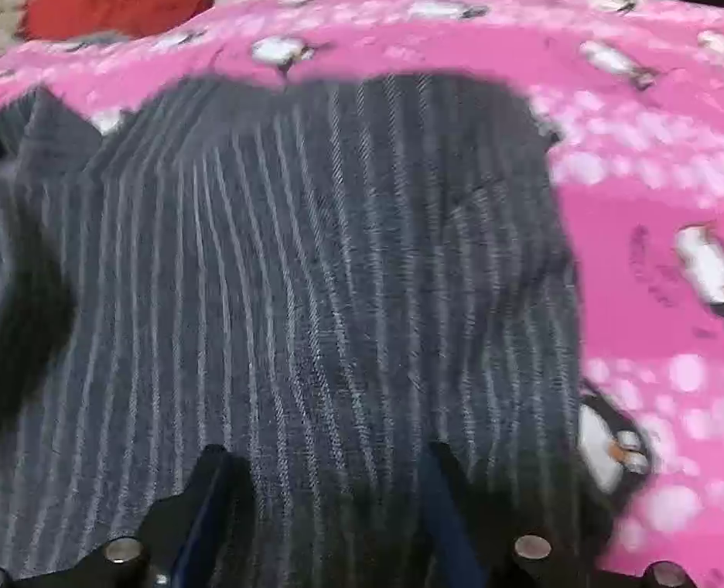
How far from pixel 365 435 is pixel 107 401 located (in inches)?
2.86

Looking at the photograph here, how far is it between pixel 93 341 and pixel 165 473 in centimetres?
4.8

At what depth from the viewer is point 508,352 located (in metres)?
0.121

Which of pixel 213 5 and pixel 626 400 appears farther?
pixel 213 5

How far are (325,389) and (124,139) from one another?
0.141 metres

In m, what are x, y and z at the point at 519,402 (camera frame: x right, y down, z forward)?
(0.041, 0.027, 0.116)

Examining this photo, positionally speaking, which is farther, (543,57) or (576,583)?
(543,57)

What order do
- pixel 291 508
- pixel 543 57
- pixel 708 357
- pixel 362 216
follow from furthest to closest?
pixel 543 57, pixel 708 357, pixel 362 216, pixel 291 508

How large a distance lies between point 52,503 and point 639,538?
0.558 feet

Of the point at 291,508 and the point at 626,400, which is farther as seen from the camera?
the point at 626,400

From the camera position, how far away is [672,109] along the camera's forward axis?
206 mm

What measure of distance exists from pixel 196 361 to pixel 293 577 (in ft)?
0.206

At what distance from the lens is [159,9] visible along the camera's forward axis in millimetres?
600

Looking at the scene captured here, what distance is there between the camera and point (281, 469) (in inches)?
4.27

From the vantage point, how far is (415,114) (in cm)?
12.8

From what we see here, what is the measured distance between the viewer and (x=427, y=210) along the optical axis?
0.409 ft

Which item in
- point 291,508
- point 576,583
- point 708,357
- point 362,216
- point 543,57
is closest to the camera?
point 576,583

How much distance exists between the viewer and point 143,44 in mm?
336

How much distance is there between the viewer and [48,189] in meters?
0.145

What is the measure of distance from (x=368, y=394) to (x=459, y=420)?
2.4 centimetres

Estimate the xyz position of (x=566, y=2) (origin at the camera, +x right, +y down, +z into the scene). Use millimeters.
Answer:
(172, -241, 315)

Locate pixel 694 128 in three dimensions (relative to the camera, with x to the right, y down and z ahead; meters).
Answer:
(0.178, -0.091, 0.199)

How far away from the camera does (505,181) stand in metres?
0.133
